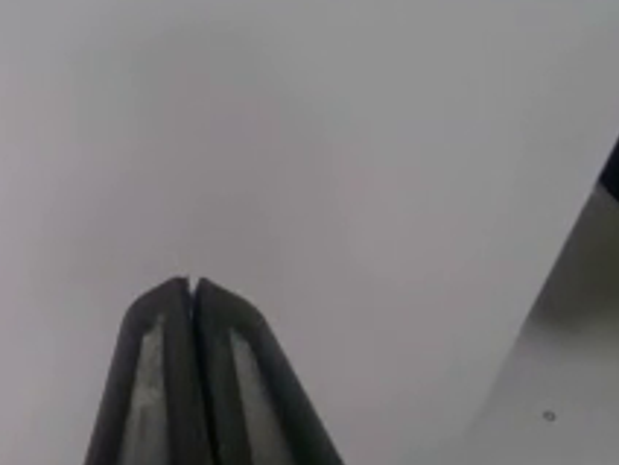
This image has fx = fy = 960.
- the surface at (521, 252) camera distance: 27.6 cm
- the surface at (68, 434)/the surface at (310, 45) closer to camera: The surface at (310, 45)
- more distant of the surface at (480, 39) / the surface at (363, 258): The surface at (363, 258)
